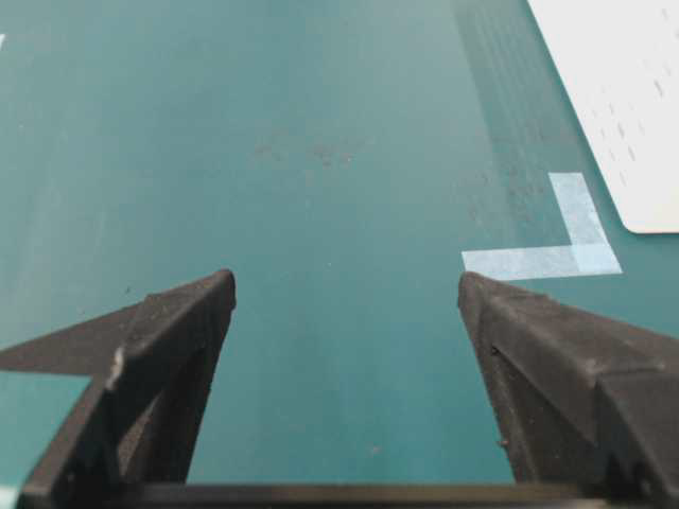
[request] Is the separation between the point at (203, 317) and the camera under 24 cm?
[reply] yes
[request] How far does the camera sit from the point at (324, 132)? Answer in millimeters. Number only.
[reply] 367
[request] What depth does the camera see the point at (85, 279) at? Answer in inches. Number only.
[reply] 11.8
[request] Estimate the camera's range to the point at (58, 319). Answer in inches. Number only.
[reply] 11.3
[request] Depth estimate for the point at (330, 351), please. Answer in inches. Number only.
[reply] 11.2
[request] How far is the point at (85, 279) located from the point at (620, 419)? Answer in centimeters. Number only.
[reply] 25.8
